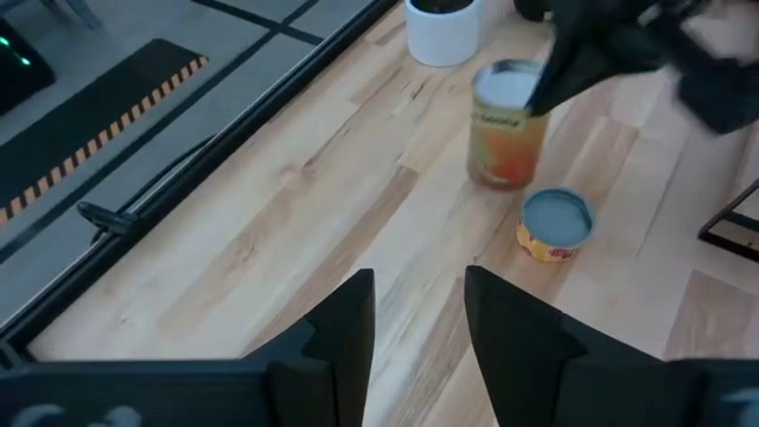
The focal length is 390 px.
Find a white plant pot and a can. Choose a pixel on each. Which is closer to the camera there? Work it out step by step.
White plant pot: at (444, 33), depth ≈ 48.6 cm
Can: at (557, 221), depth ≈ 35.1 cm
Comparison: 35.1 < 48.6
Answer: can
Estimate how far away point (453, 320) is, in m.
0.34
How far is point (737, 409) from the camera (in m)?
0.04
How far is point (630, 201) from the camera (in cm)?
38.3
